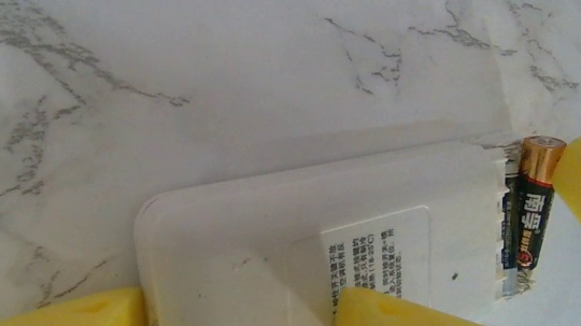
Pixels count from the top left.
The lateral correction needed for the white label located at (380,246) is to the right.
The lateral offset of the battery located at (530,204) from the gripper fingertips is 8.3cm to the right.
Reaching the face-down remote control located at (251,264) means the fingers travel 0.2cm to the right, 1.7cm up and 0.4cm back.
Viewed through the wrist-mounted camera, the white label located at (380,246) is displaced vertically from the gripper's boresight by 1.1cm up.
The white label located at (380,246) lies ahead of the gripper tips, along the gripper axis, by 0.8cm.
